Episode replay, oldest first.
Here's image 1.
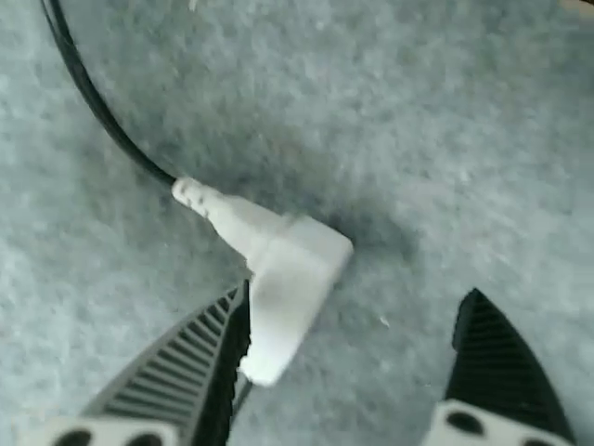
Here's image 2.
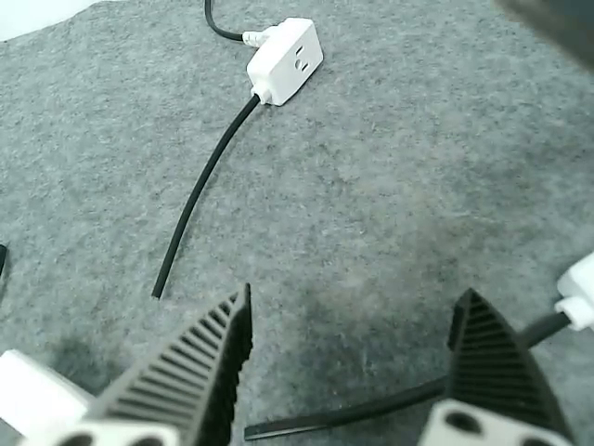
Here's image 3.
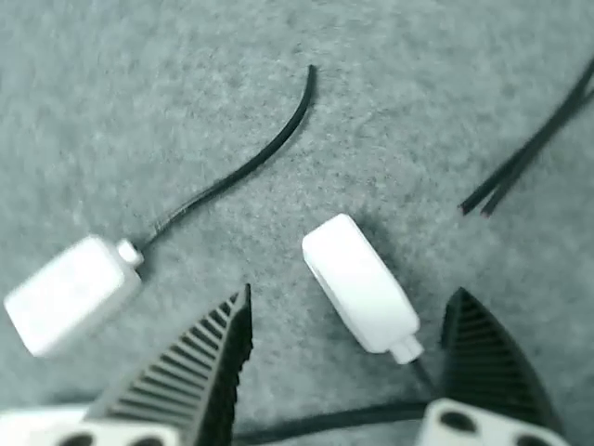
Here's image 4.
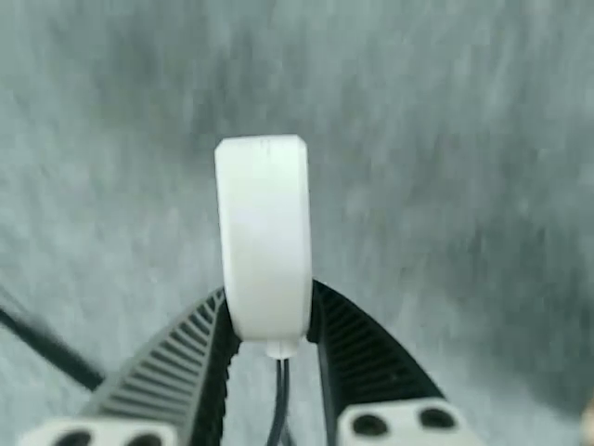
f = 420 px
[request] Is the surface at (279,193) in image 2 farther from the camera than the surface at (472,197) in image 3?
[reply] Yes
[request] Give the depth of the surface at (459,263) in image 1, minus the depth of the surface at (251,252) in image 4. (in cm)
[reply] 3.9
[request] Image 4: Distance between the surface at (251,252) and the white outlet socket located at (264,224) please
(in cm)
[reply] 0.8
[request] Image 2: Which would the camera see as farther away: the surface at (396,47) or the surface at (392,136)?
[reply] surface at (396,47)
